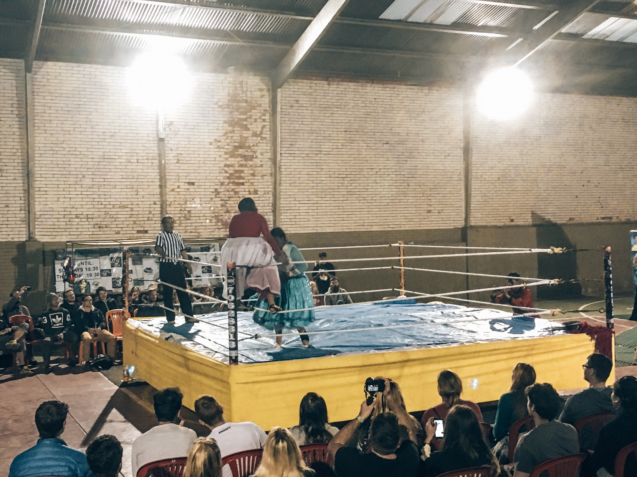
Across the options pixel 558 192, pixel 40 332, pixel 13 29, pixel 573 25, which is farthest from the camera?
pixel 558 192

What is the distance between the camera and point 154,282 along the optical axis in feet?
35.0

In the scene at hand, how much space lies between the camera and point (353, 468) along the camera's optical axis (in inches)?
102

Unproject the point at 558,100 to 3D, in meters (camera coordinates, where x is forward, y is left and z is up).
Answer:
(14.91, -6.33, 3.66)

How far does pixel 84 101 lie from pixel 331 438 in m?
9.89

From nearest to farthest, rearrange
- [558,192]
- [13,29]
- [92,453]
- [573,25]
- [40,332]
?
[92,453] → [40,332] → [13,29] → [573,25] → [558,192]

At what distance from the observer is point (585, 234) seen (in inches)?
601

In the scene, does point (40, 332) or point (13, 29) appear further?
point (13, 29)

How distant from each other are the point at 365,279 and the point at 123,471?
30.7 ft

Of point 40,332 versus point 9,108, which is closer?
point 40,332

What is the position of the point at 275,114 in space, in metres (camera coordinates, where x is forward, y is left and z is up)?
(12.49, 0.96, 2.75)

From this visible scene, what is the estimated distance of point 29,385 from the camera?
711 centimetres

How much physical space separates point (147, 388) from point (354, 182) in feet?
25.3

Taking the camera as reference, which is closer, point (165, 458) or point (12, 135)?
point (165, 458)

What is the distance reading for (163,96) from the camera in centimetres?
1157

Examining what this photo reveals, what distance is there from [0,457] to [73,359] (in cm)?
382

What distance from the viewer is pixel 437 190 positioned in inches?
548

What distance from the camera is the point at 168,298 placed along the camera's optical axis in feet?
27.8

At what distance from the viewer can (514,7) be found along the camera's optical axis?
11.9 m

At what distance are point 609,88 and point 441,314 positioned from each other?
11.4 m

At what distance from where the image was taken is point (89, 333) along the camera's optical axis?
8.32m

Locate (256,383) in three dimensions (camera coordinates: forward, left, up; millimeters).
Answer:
(4613, 510, -1188)

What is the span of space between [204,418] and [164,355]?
262cm
